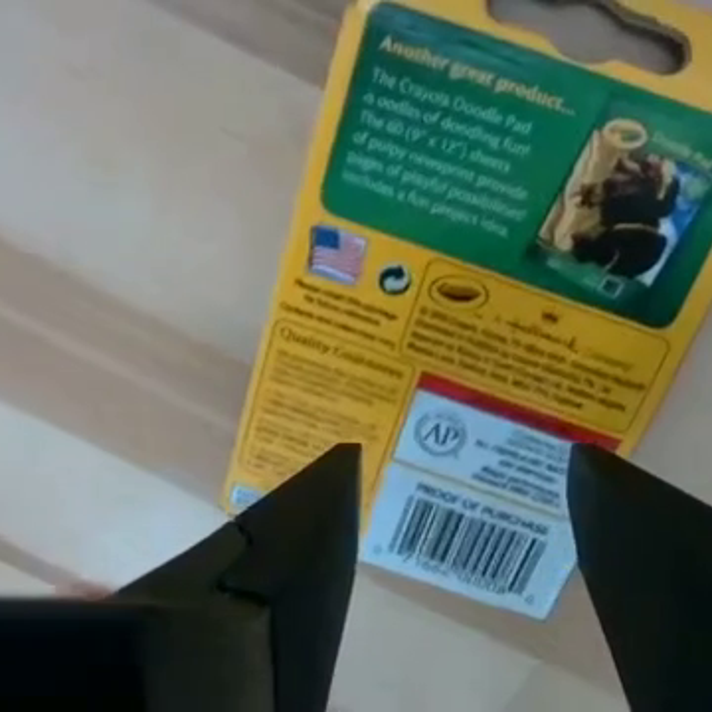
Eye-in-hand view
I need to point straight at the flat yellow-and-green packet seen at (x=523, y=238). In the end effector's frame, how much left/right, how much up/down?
right 0.3 in, then up 1.5 in

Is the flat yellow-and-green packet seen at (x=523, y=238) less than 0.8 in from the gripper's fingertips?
no

